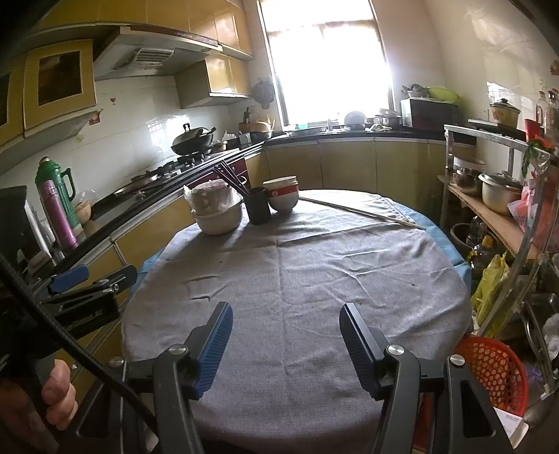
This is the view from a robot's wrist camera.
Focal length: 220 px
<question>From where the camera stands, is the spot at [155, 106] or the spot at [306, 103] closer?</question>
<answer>The spot at [155, 106].</answer>
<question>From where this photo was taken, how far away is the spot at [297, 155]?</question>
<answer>Approx. 5.6 ft.</answer>
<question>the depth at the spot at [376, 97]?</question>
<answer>Approx. 5.9 ft.</answer>
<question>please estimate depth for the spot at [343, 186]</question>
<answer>Approx. 5.5 ft.</answer>
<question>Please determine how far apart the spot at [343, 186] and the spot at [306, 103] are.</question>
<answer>Approx. 3.5 ft.</answer>
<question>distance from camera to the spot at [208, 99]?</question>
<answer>Approx. 5.0 ft.</answer>
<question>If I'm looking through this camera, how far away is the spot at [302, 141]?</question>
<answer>Approx. 5.4 ft.</answer>
